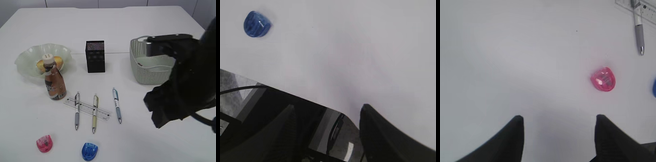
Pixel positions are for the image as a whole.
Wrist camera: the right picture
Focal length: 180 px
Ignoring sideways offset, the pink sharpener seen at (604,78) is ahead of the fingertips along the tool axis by 0.19 metres.
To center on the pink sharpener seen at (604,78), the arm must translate right.
